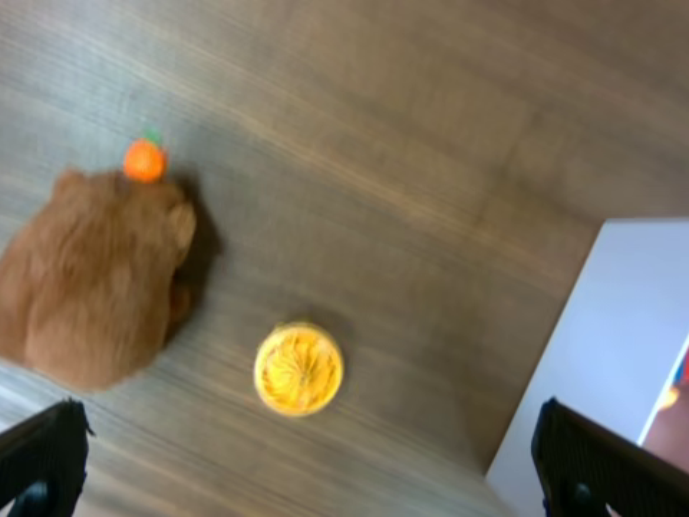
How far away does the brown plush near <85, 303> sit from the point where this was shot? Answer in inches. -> Roughly 7.7 in.
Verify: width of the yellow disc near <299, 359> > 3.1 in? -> no
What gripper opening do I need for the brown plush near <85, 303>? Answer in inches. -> That'd be about 3.9 in.
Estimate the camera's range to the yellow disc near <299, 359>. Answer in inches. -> 10.5 in, roughly.
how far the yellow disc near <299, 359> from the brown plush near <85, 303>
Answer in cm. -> approx 12.0 cm
